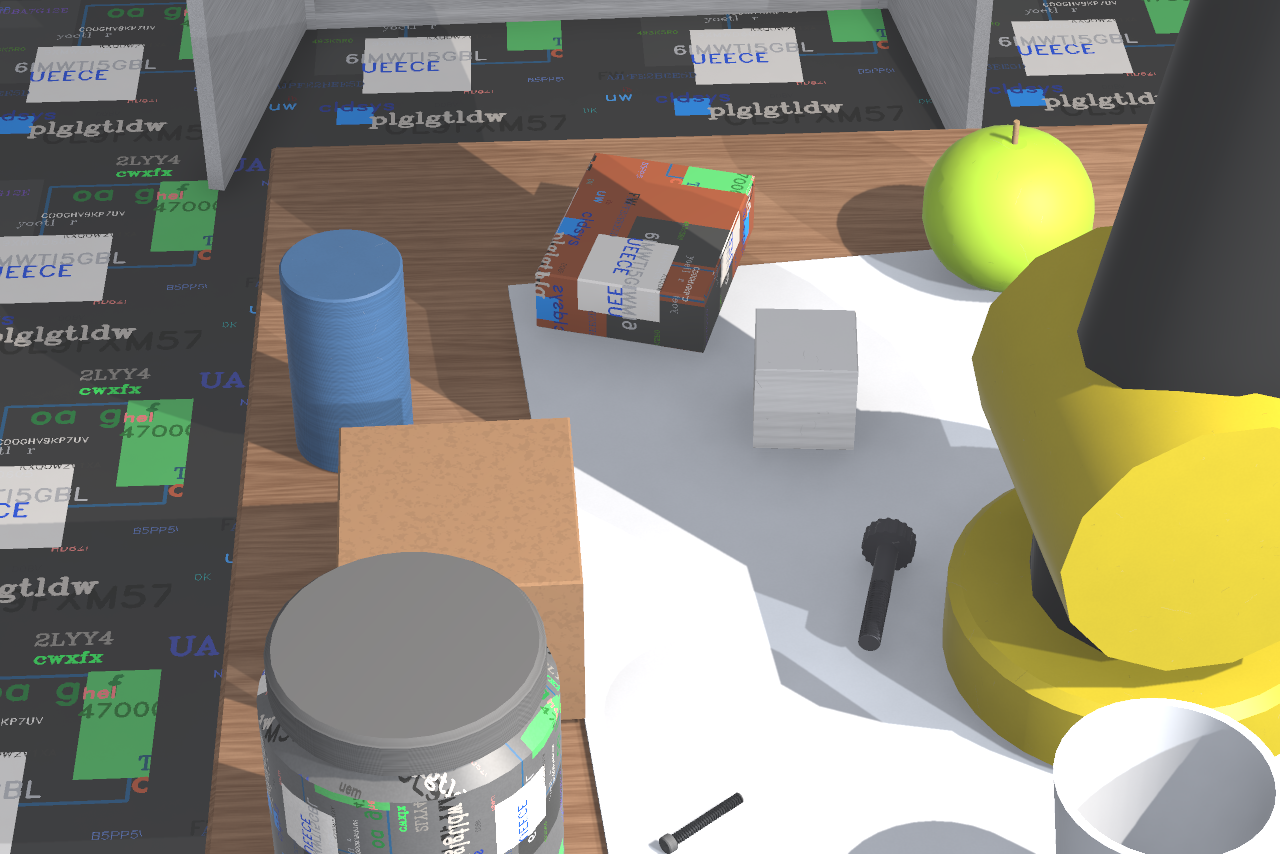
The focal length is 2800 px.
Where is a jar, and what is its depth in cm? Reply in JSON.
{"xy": [411, 713], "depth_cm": 78.2}
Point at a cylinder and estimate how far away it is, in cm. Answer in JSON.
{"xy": [344, 338], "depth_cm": 102.0}
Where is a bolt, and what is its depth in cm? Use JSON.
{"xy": [698, 824], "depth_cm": 91.5}
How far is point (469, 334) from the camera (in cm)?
112.9
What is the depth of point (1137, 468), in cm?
85.0
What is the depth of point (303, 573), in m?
1.02
